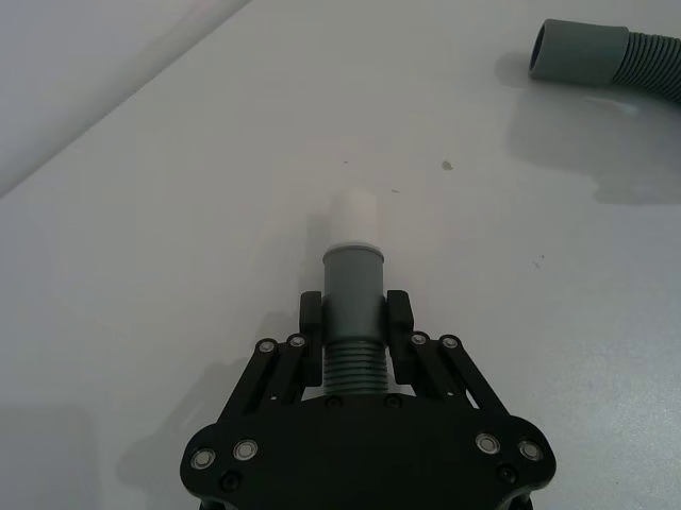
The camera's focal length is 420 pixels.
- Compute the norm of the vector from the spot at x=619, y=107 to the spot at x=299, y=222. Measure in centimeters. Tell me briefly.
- I'd say 19.4 centimeters.
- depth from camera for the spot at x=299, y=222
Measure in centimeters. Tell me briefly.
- The camera is 20.7 centimeters from the spot at x=299, y=222.
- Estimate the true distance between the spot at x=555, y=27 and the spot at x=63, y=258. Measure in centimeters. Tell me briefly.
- 27.4 centimeters or so.
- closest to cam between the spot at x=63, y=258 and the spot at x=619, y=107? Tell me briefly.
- Pretty sure it's the spot at x=63, y=258.
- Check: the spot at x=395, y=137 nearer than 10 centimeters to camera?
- no
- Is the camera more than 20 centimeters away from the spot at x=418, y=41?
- yes
